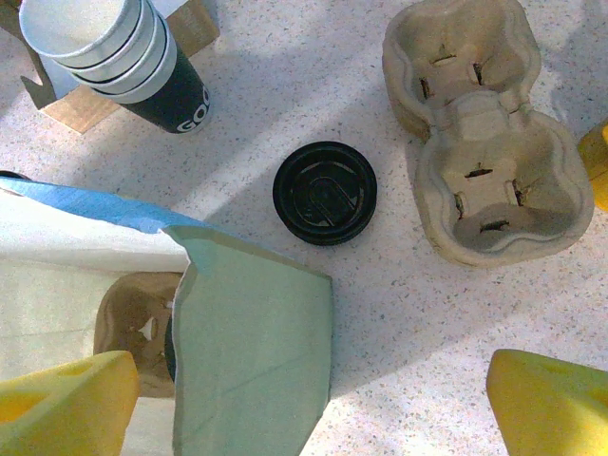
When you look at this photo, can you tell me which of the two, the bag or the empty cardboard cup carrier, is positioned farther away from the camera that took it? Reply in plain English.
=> The more distant is the empty cardboard cup carrier.
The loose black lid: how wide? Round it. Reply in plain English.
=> I'd estimate 0.09 meters.
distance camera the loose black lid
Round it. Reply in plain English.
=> It's about 0.34 meters away.
